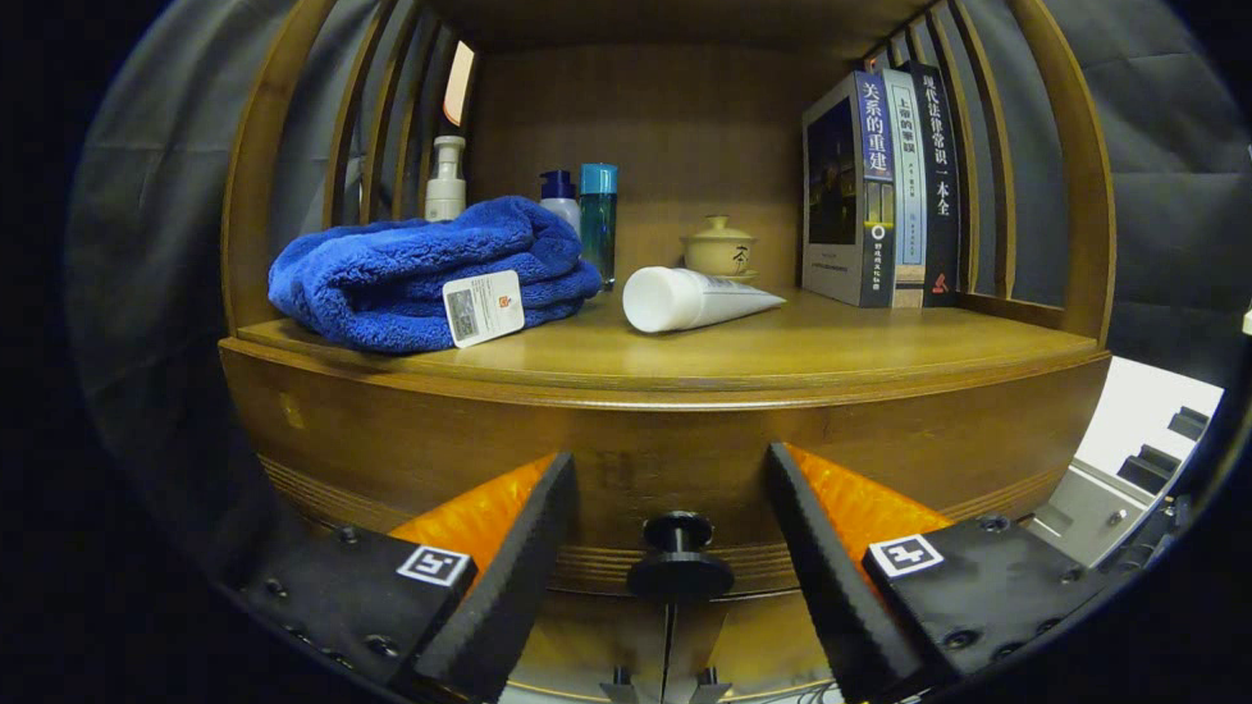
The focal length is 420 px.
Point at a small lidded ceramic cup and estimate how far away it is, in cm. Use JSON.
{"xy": [718, 247], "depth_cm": 43.5}
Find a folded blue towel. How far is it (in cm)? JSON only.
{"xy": [415, 275], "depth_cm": 18.1}
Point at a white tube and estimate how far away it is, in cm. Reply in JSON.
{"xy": [690, 298], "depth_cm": 23.9}
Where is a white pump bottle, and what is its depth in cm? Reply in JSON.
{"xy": [446, 179], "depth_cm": 39.9}
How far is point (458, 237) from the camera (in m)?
0.20
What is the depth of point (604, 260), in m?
0.44
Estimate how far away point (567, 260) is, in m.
0.26
